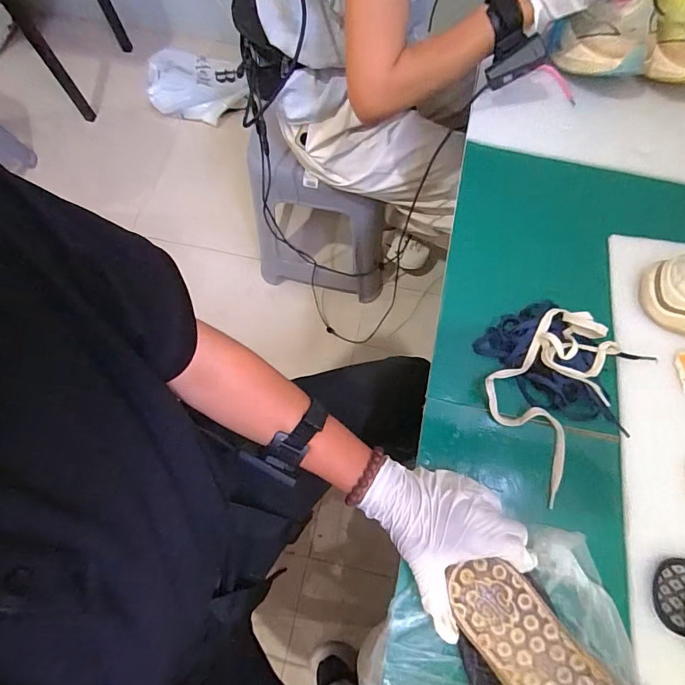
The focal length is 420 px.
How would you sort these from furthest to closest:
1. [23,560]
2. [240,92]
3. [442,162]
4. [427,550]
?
[240,92] → [442,162] → [427,550] → [23,560]

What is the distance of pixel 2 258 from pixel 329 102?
21.14 inches

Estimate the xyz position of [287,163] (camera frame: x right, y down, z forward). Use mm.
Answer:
(-115, -375, 878)

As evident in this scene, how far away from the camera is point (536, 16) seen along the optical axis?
50.8 cm

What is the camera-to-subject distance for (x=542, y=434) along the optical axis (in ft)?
1.50

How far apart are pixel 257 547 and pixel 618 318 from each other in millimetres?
520

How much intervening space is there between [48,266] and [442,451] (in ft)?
1.36

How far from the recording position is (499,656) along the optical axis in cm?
37.0

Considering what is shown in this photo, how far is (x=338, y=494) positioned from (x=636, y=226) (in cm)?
88.9

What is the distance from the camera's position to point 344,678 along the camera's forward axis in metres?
0.90

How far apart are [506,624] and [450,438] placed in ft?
0.56

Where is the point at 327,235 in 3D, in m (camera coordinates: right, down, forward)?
(-0.053, -0.379, 1.490)

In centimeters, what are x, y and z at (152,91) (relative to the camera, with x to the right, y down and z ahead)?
(-63.7, -84.3, 140.9)

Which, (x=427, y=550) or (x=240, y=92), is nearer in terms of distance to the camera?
(x=427, y=550)

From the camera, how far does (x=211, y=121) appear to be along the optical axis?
4.762 ft

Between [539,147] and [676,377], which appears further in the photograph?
[539,147]

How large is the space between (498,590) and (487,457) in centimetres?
12.5

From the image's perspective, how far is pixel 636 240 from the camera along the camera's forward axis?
52.4 cm

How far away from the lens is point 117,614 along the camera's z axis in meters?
0.27

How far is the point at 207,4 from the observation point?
1.32 meters

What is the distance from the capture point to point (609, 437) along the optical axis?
1.499ft

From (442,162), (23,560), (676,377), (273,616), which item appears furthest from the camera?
(273,616)

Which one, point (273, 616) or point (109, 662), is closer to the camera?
point (109, 662)
